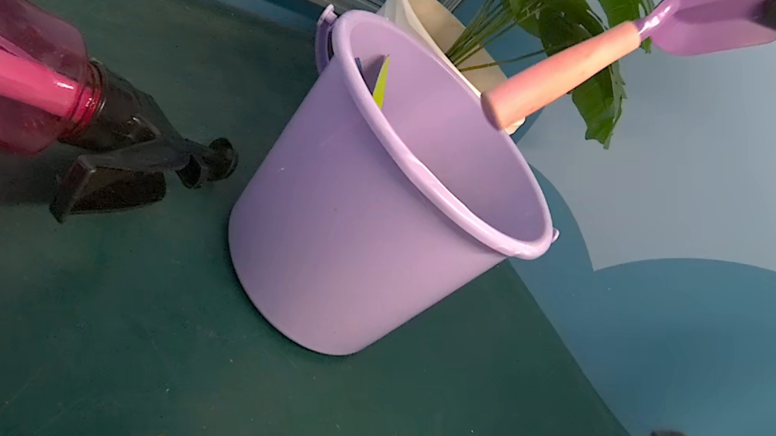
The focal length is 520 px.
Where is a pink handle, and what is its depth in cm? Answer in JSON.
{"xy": [550, 78], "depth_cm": 28.7}
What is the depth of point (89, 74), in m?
0.30
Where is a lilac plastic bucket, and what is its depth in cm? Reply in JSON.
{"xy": [389, 200], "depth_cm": 29.7}
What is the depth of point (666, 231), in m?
0.72
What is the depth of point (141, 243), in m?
0.33
